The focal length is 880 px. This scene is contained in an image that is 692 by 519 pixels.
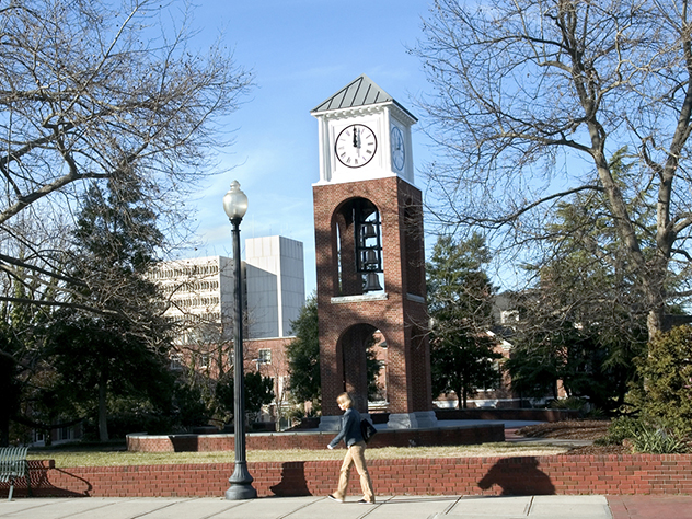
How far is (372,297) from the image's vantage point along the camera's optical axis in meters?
32.5

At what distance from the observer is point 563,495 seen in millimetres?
12713

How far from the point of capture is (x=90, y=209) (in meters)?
19.6

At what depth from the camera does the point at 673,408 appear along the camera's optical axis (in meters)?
13.8

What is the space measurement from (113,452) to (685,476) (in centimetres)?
2053

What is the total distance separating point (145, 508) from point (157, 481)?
1.55 metres

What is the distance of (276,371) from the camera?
7522 cm

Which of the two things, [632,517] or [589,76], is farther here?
[589,76]

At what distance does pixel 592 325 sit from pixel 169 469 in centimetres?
1326

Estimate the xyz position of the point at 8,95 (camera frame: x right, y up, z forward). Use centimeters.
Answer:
(-662, 321, 1715)

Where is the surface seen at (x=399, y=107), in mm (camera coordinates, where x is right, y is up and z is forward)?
(2006, 5733, 33353)

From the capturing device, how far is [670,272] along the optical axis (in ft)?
58.7

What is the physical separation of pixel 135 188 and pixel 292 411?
4625cm

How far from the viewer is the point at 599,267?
768 inches

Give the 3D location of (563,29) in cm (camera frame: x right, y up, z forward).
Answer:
(454, 482, 1850)

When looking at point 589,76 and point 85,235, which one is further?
point 85,235

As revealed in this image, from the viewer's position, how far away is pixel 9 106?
16951 millimetres

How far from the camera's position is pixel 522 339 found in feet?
64.1

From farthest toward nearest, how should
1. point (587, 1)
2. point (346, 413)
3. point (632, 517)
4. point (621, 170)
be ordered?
point (621, 170)
point (587, 1)
point (346, 413)
point (632, 517)

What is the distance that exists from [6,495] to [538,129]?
41.6 feet

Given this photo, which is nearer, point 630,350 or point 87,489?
point 87,489

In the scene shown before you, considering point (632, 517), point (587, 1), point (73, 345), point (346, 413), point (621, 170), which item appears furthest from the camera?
point (73, 345)

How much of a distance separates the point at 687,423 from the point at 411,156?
22.9 meters
